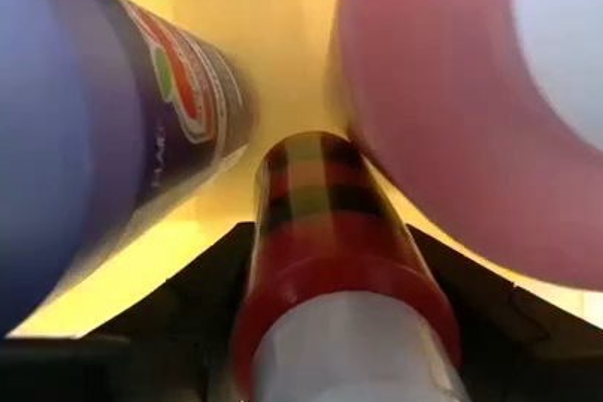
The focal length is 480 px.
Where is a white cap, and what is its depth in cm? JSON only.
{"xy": [351, 362], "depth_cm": 5.3}
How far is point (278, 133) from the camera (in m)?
0.18
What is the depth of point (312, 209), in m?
0.08
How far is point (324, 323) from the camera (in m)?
0.06
